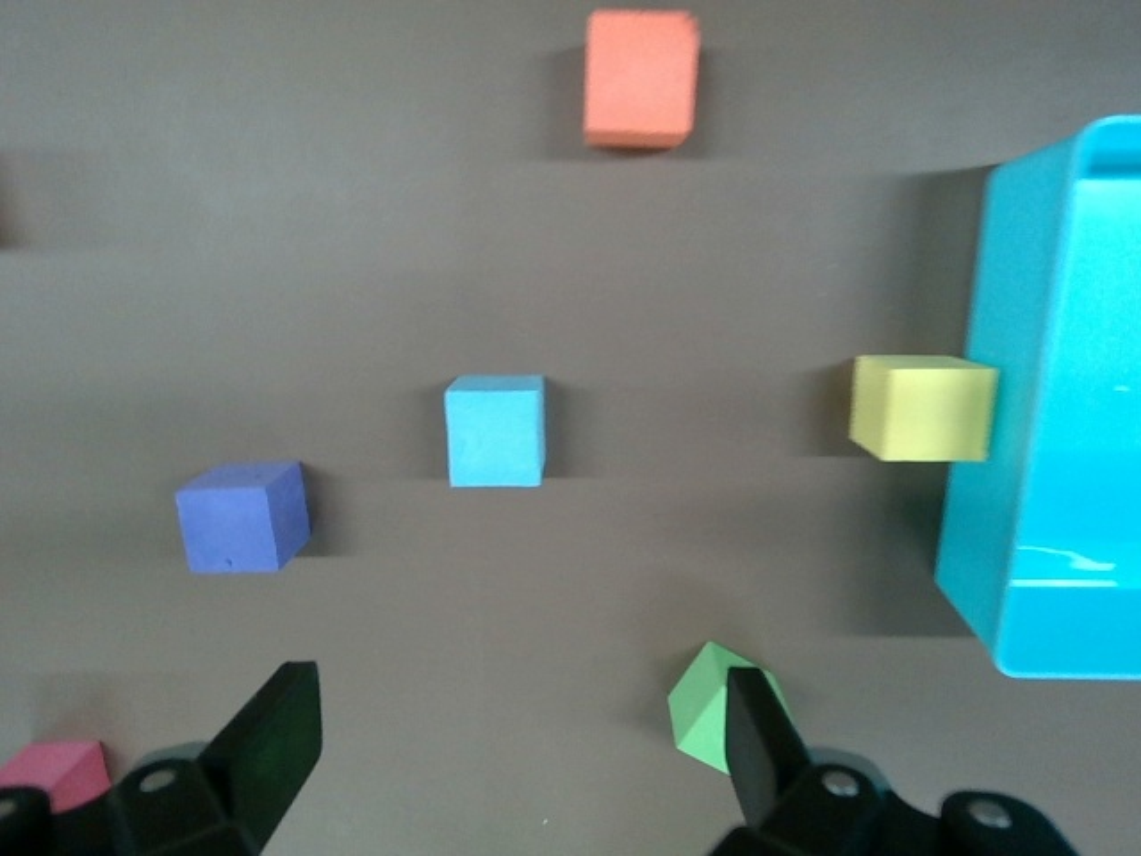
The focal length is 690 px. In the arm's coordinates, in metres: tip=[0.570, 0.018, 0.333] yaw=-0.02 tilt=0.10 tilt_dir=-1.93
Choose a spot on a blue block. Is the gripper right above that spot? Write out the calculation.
Blue block: pixel (243, 516)
Going straight down, the gripper lands at: (570, 413)
Gap right in the image ≈ -0.217 m
Gap up in the image ≈ -0.056 m
Image right, in the arm's axes = (cos(yaw), sin(yaw)) = (cos(-0.02), sin(-0.02)) = (1.000, -0.020)
Image up, in the arm's axes = (-sin(yaw), cos(yaw)) = (0.020, 1.000)
Move = gap right × image right + gap up × image up = -0.217 × (1.000, -0.020) + (-0.056) × (0.020, 1.000) = (-0.218, -0.052) m
Goal = tip + move = (0.570, 0.018) + (-0.218, -0.052) = (0.352, -0.034) m
Length of the move = √((-0.218)² + (-0.052)²) = 0.224 m
Lined up (within 0.02 m)? 0.224 ≥ 0.02, so no
